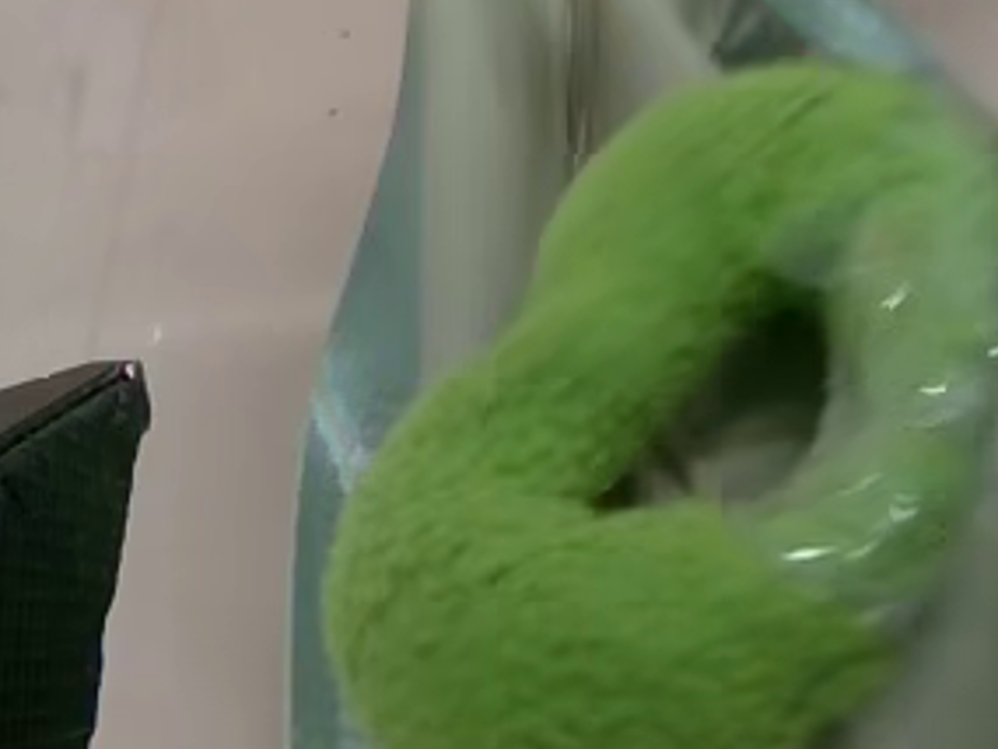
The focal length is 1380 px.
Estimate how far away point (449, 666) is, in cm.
10.2
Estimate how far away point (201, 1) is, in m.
0.497
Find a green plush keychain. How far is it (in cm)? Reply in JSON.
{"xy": [579, 673], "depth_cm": 9.8}
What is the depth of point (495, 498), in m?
0.108
